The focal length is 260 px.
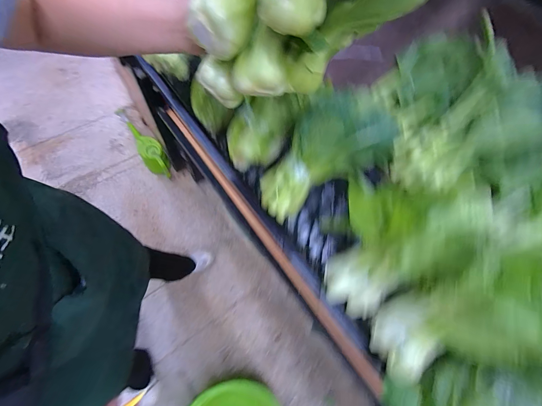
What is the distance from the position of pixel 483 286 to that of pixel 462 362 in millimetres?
113

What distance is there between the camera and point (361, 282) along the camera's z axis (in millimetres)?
388

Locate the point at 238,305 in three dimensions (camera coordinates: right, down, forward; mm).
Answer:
(-152, 478, 1202)

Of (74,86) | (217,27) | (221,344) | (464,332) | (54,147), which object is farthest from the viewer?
(74,86)

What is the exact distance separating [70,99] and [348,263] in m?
2.03

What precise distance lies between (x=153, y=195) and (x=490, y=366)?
4.796 feet

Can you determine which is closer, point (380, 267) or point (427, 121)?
point (380, 267)

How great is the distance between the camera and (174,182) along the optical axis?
145.8 cm

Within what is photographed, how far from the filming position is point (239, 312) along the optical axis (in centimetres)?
119.2

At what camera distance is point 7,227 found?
0.22 metres

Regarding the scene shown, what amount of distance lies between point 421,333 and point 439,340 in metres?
0.02

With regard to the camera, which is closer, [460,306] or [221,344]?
[460,306]

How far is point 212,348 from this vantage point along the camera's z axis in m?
1.15

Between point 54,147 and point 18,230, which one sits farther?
point 54,147

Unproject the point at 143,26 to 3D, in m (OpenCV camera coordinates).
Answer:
(-0.143, -0.197, 0.289)

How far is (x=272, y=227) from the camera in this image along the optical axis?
2.469 feet

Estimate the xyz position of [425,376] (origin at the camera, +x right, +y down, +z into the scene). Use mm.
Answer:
(214, 242, 358)

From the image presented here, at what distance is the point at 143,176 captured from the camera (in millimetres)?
1464

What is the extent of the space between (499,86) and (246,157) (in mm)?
442

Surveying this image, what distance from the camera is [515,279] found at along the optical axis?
0.31 metres

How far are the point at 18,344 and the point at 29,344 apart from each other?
14 millimetres

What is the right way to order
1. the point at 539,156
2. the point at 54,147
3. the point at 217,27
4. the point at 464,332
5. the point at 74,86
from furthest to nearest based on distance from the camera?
the point at 74,86 > the point at 54,147 > the point at 539,156 > the point at 464,332 > the point at 217,27

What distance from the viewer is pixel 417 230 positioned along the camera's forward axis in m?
0.33
